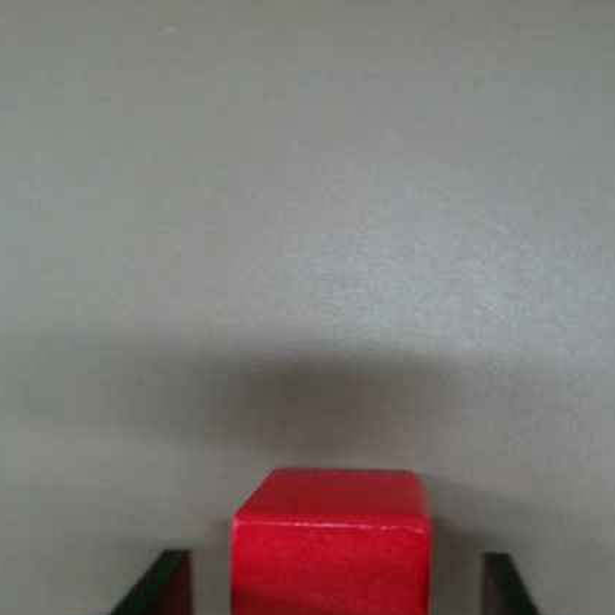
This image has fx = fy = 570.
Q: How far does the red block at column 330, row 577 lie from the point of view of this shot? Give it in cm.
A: 13.8cm
